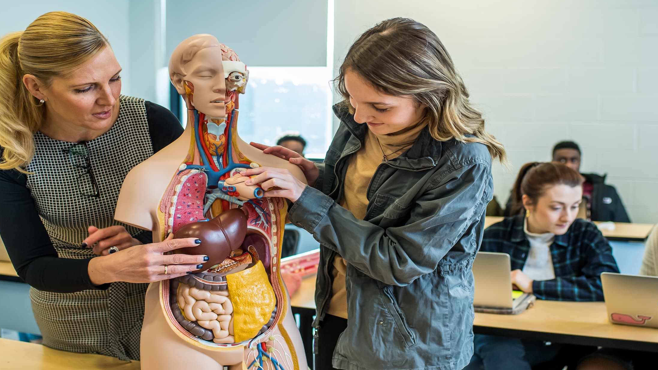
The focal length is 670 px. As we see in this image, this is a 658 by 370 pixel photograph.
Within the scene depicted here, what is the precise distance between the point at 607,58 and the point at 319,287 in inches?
159

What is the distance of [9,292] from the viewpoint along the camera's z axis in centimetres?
286

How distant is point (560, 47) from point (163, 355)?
431cm

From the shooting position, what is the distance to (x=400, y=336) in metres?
1.33

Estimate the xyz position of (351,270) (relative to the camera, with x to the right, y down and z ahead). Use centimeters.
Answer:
(5, 18, 136)

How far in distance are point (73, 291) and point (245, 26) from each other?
15.1 feet

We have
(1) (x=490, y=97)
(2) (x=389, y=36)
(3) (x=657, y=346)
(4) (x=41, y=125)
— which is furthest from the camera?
(1) (x=490, y=97)

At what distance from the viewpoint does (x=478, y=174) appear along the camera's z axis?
125 cm

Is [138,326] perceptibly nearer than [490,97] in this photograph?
Yes

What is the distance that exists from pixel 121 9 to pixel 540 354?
5051 mm

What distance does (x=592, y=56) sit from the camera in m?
4.79

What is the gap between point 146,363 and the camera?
132 cm

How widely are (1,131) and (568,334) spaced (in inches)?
65.4

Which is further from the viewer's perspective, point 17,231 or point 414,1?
point 414,1

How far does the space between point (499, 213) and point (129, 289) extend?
3333 mm

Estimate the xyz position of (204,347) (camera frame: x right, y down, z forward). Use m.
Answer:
(-0.24, 0.32, 1.30)

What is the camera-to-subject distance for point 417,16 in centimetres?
523

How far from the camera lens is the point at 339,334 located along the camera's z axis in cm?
144

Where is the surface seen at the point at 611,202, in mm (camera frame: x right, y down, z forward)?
(1934, 120, 4521)

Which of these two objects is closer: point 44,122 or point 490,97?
point 44,122

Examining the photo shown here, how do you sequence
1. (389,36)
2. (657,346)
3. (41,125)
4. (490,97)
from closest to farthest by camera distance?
(389,36)
(41,125)
(657,346)
(490,97)

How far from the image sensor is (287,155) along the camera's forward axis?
1.45m

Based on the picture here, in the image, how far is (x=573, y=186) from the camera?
2547 mm
